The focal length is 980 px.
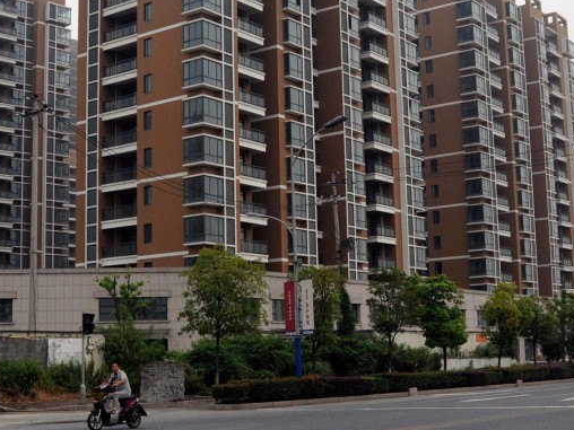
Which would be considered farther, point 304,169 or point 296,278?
point 304,169

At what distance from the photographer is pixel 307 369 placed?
49.4 meters

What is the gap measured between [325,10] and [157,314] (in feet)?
105

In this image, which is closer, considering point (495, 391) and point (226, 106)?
point (495, 391)

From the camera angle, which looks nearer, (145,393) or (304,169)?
(145,393)

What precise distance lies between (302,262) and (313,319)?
27.6 meters

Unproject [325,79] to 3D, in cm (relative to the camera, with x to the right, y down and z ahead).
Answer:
(313, -1089, 7821)

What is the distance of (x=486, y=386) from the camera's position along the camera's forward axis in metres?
52.1

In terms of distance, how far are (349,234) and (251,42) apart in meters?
16.5

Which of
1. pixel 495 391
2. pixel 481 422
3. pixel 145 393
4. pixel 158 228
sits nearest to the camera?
pixel 481 422

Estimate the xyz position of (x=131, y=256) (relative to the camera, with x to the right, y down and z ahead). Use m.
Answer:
(-10.57, 2.83, 66.83)

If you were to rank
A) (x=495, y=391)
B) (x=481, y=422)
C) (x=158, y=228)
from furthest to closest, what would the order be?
(x=158, y=228) > (x=495, y=391) > (x=481, y=422)

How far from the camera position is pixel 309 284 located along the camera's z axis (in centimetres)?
4302

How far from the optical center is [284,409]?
114 ft

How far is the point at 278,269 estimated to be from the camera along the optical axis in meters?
69.3

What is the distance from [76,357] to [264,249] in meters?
26.6

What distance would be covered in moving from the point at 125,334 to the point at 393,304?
18469mm

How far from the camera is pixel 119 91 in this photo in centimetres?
7156

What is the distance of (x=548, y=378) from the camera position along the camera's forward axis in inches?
2448

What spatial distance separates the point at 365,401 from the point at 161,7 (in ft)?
126

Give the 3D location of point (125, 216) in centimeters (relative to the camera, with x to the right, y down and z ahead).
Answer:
(-1106, 6, 6733)

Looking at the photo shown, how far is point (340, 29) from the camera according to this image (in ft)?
256

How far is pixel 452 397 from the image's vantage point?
39.7m
